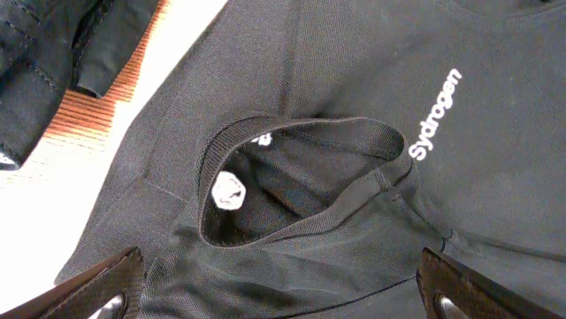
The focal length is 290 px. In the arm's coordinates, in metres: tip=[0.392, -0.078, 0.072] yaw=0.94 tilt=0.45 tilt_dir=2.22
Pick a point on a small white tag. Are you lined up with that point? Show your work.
Small white tag: pixel (228, 189)
Where the gripper would land: (267, 222)
Gap right in the image ≈ -0.020 m
Gap up in the image ≈ 0.019 m
Image right, in the arm's axes = (cos(yaw), sin(yaw)) = (cos(0.94), sin(0.94)) = (0.590, 0.808)
Image up, in the arm's axes = (-sin(yaw), cos(yaw)) = (-0.808, 0.590)
Move = gap right · image right + gap up · image up = -0.020 · (0.590, 0.808) + 0.019 · (-0.808, 0.590) = (-0.027, -0.005) m
Target = tip + move = (0.392, -0.078) + (-0.027, -0.005) = (0.365, -0.083) m
Distance to move = √((-0.027)² + (-0.005)²) = 0.027 m
Lined up (within 0.02 m)? 0.027 ≥ 0.02, so no
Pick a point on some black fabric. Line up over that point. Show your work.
Black fabric: pixel (69, 40)
Where the gripper would land: (267, 222)
Gap right in the image ≈ -0.092 m
Gap up in the image ≈ 0.087 m
Image right, in the arm's axes = (cos(yaw), sin(yaw)) = (cos(0.94), sin(0.94)) = (0.590, 0.808)
Image up, in the arm's axes = (-sin(yaw), cos(yaw)) = (-0.808, 0.590)
Move = gap right · image right + gap up · image up = -0.092 · (0.590, 0.808) + 0.087 · (-0.808, 0.590) = (-0.125, -0.023) m
Target = tip + move = (0.392, -0.078) + (-0.125, -0.023) = (0.267, -0.101) m
Distance to move = √((-0.125)² + (-0.023)²) = 0.127 m
Lined up already (within 0.02 m)? 0.127 ≥ 0.02, so no
